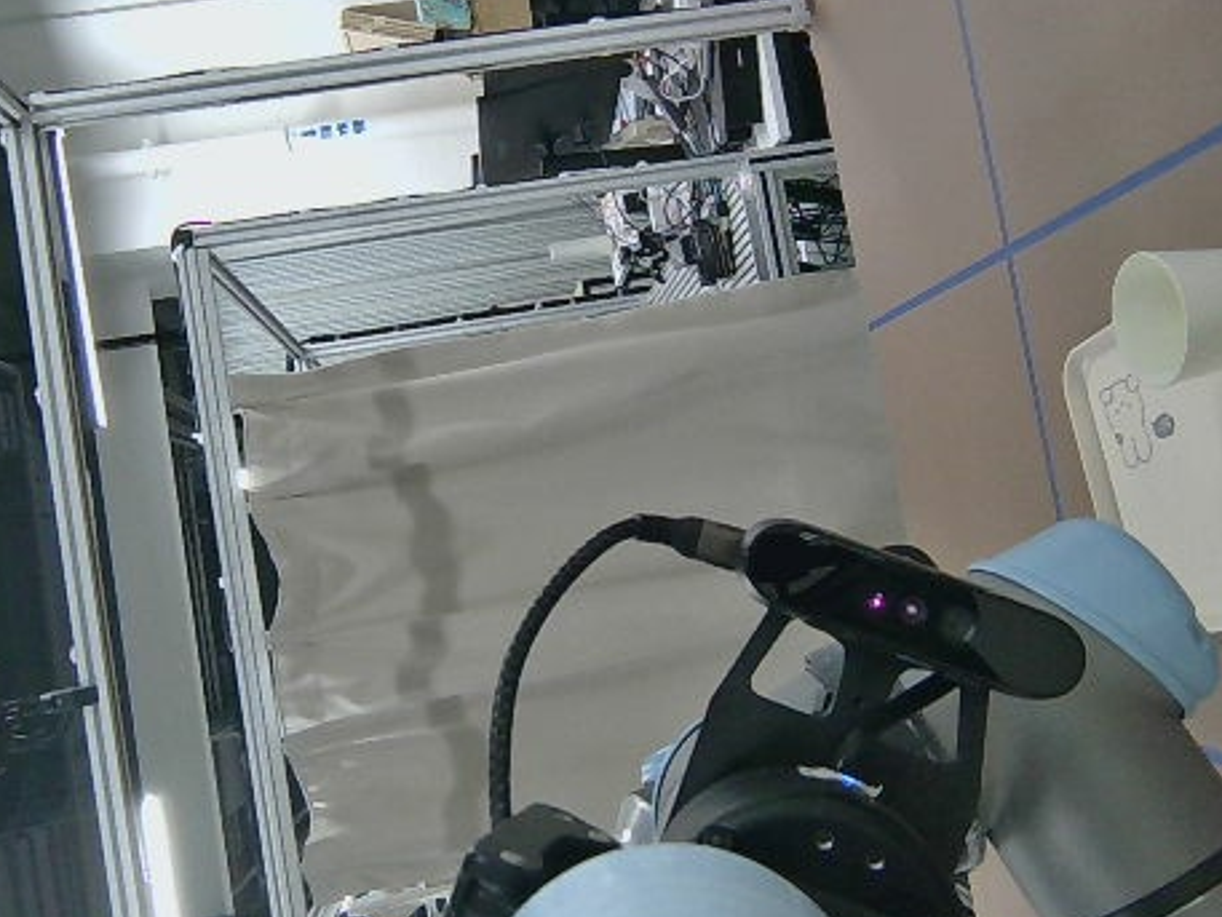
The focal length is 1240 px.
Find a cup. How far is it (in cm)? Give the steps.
Position in the image: (1193, 311)
Edges: (1210, 248), (1217, 371)
Apparent size = √((1217 − 1210)² + (371 − 248)²) = 123 px
Actual size ≈ 6.8 cm
Depth = focal length × actual size ÷ apparent size = 1240 × 6.8 ÷ 123 = 68.6 cm
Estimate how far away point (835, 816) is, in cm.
30.7
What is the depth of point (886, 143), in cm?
129.0
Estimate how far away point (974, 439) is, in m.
1.18
